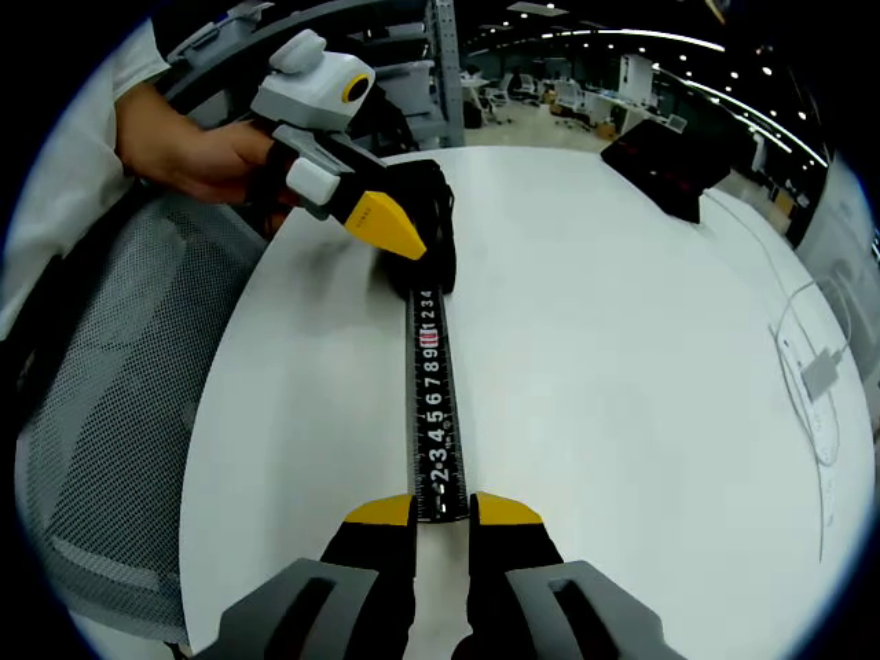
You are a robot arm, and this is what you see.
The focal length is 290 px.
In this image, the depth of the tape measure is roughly 12.9 centimeters.
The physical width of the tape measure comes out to 2.3 centimeters.
